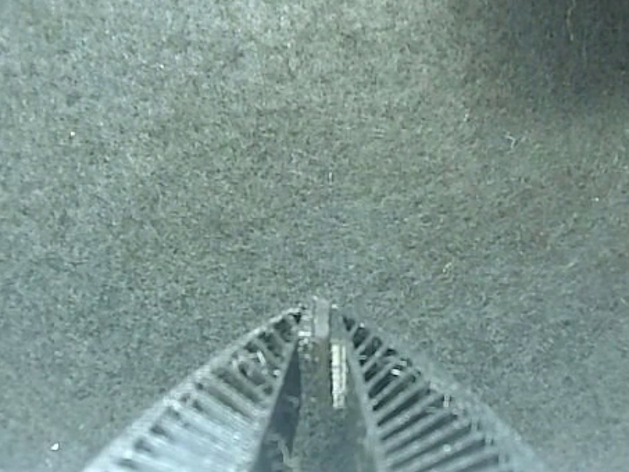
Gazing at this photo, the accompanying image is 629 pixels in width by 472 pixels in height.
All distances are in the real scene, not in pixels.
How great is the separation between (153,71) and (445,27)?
7.2cm

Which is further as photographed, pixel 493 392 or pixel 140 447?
pixel 493 392

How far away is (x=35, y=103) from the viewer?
0.528 ft

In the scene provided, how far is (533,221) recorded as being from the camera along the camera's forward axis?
14.1 centimetres

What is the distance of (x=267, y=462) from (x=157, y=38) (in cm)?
10.8

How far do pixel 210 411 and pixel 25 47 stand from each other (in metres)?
0.113

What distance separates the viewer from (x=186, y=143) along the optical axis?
0.507 ft

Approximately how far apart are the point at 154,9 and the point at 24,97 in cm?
3.9

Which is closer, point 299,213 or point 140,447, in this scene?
point 140,447

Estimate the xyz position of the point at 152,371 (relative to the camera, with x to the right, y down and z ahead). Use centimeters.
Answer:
(-3.8, 3.2, 15.1)

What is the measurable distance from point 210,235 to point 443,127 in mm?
61

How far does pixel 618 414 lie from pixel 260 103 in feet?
0.352

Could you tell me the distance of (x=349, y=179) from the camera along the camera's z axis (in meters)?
0.148

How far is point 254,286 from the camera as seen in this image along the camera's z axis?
0.489 feet

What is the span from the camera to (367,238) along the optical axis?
146 mm

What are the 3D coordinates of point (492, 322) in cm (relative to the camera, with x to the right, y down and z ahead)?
(4.0, 2.0, 14.1)

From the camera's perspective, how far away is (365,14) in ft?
0.495

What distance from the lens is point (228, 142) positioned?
15.3 cm

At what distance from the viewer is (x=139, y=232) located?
0.506 ft

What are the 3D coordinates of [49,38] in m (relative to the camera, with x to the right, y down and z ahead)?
(-0.067, -0.050, 0.162)

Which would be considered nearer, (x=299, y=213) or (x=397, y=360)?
(x=397, y=360)
